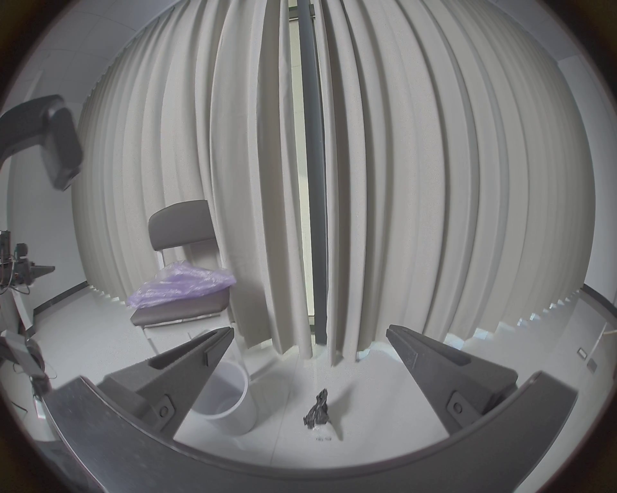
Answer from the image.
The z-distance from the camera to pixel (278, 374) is 26.1 in.
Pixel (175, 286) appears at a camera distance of 20.3 in.
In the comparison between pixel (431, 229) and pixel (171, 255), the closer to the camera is pixel (431, 229).
